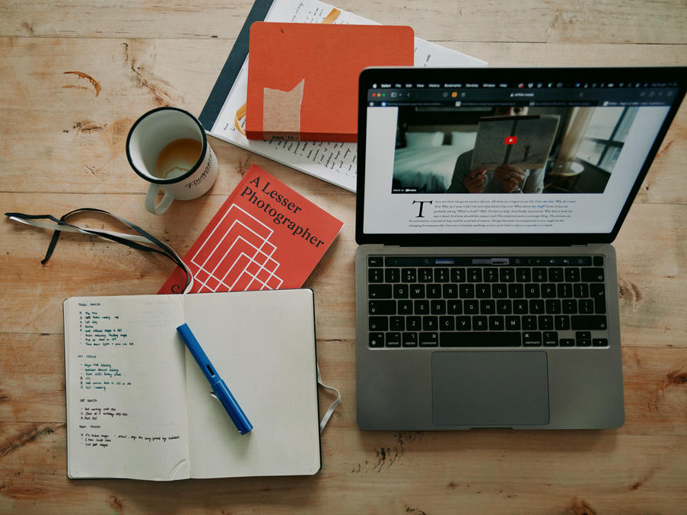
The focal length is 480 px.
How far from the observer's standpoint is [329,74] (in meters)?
0.71

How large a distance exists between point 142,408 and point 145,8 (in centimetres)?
60

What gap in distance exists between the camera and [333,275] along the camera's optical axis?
702mm

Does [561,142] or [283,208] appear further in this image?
[283,208]

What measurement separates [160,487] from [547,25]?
0.88 m

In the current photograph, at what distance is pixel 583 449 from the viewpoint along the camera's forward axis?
2.21ft

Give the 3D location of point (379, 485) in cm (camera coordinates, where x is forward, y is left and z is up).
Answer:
(67, -5, -31)

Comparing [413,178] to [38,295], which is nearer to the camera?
[413,178]

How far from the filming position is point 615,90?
0.50 meters

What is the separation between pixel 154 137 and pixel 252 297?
0.26 metres

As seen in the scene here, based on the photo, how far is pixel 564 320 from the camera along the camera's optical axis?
25.7 inches

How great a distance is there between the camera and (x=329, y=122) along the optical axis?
2.30ft

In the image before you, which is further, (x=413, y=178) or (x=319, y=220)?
(x=319, y=220)

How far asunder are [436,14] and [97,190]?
1.90 ft

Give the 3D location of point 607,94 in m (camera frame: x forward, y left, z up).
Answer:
(0.50, -0.27, 0.17)

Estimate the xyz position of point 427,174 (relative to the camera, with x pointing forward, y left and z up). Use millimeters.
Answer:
(568, -99, 97)

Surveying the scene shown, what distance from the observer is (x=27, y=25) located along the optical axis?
74cm

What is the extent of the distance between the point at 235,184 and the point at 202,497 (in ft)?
1.45

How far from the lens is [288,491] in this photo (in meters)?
0.66

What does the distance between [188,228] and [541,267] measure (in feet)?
1.64

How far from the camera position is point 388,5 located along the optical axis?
74cm
